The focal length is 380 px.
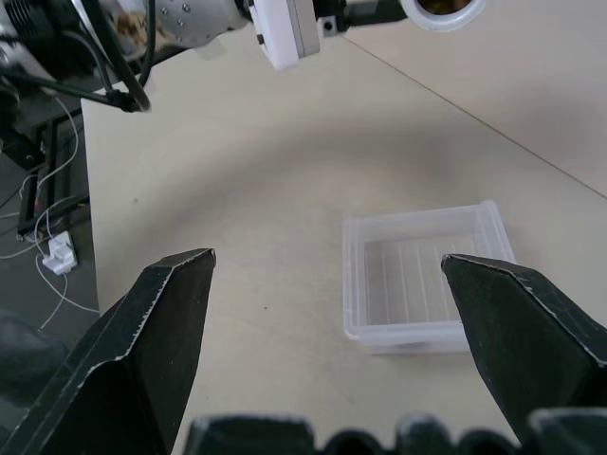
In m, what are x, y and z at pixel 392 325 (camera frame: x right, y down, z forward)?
(0.059, 0.061, 0.233)

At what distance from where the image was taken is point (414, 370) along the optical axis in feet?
0.72

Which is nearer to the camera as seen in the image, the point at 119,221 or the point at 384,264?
the point at 384,264

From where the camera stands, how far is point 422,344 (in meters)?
0.23

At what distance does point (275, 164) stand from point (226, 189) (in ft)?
0.17

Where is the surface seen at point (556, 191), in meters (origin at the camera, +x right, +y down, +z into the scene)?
(0.189, -0.026, 0.272)

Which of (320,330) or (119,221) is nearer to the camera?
(320,330)

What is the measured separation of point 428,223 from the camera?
0.28 metres

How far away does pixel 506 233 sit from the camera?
25.5 cm

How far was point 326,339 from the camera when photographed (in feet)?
0.80

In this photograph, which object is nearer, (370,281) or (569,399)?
(569,399)

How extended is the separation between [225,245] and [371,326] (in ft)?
0.46

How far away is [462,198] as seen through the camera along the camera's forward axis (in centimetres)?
28.7

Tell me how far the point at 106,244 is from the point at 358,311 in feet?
0.81

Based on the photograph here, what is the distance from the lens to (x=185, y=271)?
0.08 metres

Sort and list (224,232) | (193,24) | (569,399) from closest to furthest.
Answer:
(569,399) < (193,24) < (224,232)

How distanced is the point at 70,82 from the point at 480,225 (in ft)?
1.00

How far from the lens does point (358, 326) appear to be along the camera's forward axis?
0.800 feet

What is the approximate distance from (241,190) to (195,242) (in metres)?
0.07

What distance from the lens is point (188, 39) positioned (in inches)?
9.49

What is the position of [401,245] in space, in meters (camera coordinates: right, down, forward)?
(0.076, 0.013, 0.273)

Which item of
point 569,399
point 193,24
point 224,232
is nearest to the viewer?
point 569,399

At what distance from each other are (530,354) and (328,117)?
0.35 meters
